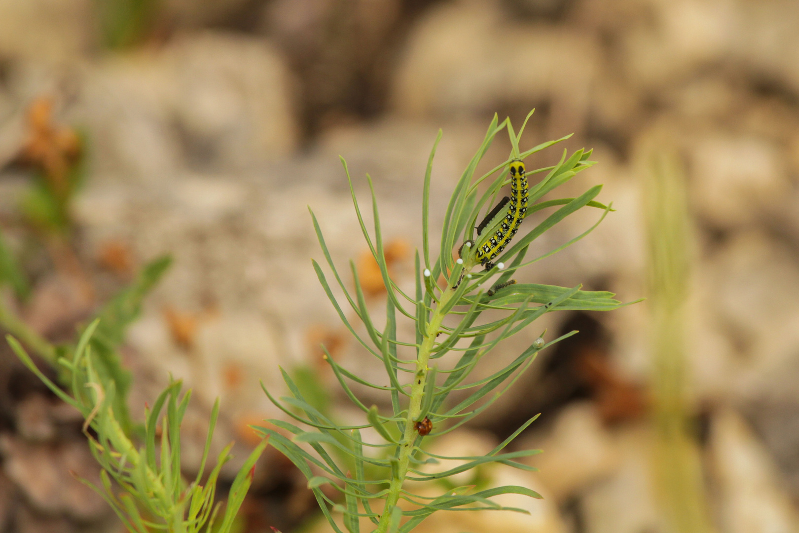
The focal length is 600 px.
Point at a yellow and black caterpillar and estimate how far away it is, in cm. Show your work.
Pixel: (503, 218)
Opposite edges: (483, 265), (523, 163)
Size in the image = √((523 − 483)² + (265 − 163)²) = 110 px
Physical size ≈ 2.6 cm
Depth = focal length × physical size ÷ size in the image = 600 × 2.6 ÷ 110 = 14.2 cm
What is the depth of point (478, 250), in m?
0.144
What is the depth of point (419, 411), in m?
0.145
